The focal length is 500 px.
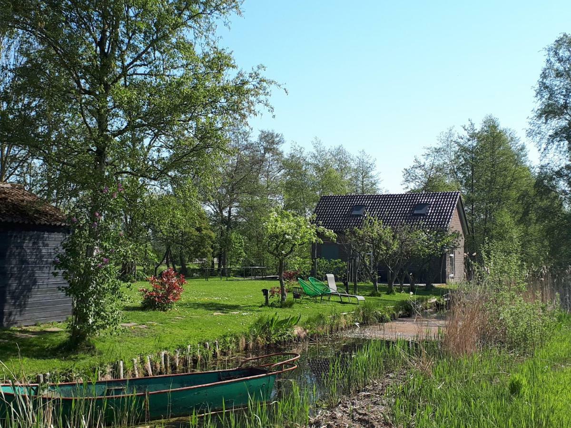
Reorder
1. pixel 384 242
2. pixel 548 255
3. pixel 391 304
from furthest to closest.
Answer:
pixel 548 255
pixel 384 242
pixel 391 304

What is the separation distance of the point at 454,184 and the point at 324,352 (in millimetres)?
33111

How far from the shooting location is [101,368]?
8.30 m

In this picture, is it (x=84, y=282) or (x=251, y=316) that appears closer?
(x=84, y=282)

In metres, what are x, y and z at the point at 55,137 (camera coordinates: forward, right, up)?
(11.51, -5.25, 1.76)

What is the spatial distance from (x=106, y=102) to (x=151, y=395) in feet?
21.2

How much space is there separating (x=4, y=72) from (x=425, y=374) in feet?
37.4

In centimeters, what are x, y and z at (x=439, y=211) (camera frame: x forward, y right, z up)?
(2991, 918, 13)

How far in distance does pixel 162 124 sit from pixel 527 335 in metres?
8.88

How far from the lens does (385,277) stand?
3008 centimetres

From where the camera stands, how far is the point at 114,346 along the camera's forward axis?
938 centimetres

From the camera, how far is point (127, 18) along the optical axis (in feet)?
38.1

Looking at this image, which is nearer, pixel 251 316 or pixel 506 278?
pixel 506 278

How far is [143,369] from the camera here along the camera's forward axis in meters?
8.88

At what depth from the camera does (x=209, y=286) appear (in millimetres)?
23797

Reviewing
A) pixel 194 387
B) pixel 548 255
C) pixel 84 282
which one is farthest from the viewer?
pixel 548 255

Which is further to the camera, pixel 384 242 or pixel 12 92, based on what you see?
pixel 384 242

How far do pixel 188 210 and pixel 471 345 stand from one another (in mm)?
7858

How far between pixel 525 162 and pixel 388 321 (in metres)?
32.6

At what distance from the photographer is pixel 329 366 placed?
9.89 m

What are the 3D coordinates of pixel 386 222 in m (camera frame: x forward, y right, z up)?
(30.59, 6.12, -0.51)

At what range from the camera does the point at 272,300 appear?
1748cm

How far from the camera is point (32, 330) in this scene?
1042 centimetres
